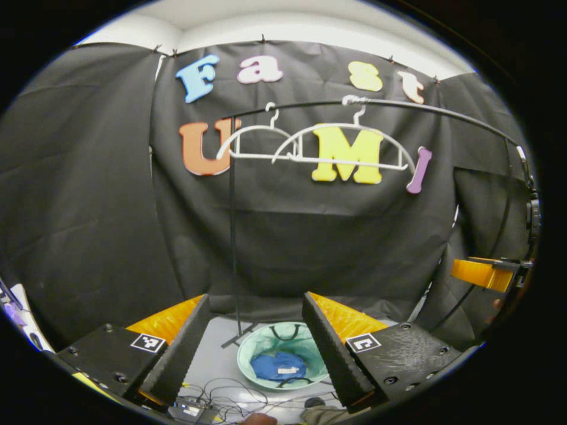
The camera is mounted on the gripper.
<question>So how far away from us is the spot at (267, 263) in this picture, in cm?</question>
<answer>approximately 87.8 cm</answer>
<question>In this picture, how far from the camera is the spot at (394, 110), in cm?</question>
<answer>approximately 63.9 cm</answer>
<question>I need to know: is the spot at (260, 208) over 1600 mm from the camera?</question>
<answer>no</answer>
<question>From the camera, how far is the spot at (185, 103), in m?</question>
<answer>approximately 0.632 m</answer>
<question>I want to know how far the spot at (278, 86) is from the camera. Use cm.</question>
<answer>approximately 64.8 cm</answer>
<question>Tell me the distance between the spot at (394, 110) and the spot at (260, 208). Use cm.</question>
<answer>approximately 82.1 cm</answer>
